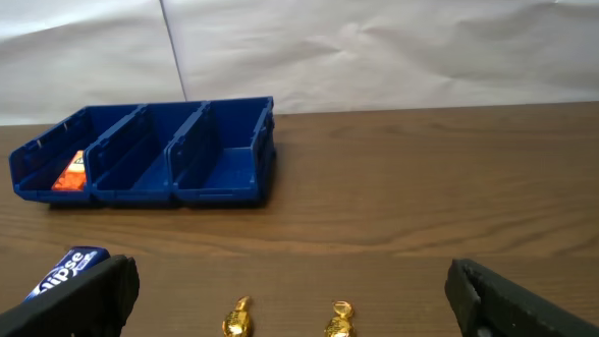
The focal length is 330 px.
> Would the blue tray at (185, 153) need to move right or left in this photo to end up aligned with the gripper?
right
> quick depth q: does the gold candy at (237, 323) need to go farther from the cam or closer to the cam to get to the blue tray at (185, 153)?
farther
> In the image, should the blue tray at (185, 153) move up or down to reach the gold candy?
down
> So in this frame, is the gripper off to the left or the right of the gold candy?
right
